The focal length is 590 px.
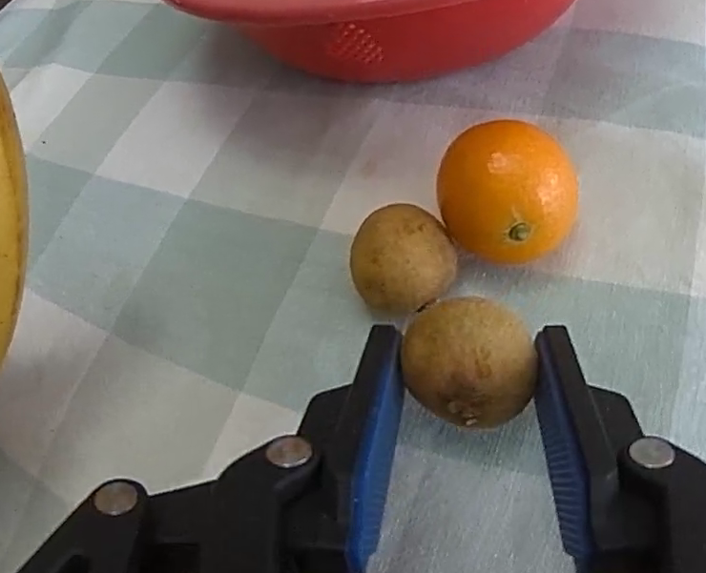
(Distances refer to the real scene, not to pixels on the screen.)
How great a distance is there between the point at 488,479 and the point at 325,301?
6.5cm

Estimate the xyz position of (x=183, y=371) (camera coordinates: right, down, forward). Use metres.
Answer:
(-0.049, 0.025, 0.162)

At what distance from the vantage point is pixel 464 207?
13.6cm

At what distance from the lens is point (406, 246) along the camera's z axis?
14.0cm

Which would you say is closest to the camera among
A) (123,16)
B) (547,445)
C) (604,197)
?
(547,445)

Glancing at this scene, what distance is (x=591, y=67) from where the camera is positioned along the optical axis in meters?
0.178

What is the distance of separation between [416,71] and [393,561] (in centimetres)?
14.4

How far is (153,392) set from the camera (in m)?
0.161

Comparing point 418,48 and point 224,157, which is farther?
point 224,157

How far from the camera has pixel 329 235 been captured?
172 millimetres

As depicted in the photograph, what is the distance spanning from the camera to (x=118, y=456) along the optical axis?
15.3 cm

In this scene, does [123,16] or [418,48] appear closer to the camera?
[418,48]

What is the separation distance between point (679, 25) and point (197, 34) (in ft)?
0.690

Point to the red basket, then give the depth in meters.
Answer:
(406, 30), 0.153 meters

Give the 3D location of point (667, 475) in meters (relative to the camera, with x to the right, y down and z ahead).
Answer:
(0.042, 0.028, 0.070)

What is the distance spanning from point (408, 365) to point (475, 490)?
0.038m

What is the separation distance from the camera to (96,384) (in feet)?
0.549

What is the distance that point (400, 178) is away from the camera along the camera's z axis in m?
0.176
